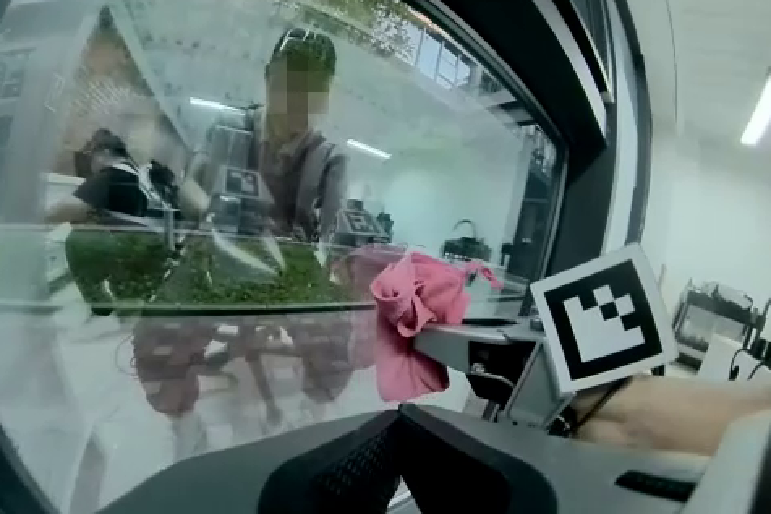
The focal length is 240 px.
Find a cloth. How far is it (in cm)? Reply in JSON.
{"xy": [417, 310], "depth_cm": 19.6}
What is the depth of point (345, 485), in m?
0.065
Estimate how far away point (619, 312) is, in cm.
9.8
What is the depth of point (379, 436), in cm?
8.3
